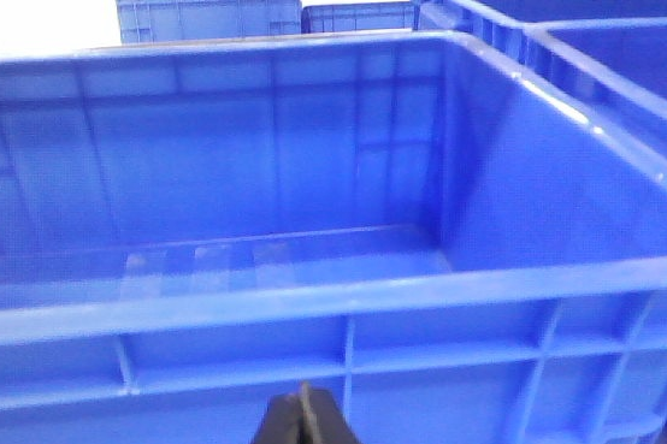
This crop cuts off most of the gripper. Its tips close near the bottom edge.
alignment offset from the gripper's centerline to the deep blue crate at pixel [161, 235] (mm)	left by 115, then down by 73
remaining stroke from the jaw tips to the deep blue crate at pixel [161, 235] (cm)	38.3
